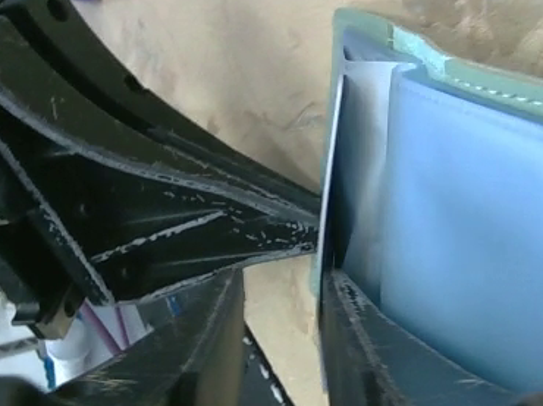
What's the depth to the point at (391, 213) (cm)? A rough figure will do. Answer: It's roughly 13 cm from the lens.
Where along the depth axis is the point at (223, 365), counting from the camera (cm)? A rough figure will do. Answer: Estimated at 10 cm.
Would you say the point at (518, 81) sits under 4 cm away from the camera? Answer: no
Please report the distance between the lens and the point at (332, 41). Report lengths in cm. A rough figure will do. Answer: Around 19 cm.
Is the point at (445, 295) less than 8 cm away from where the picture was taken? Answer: no
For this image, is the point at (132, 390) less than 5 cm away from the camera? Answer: no
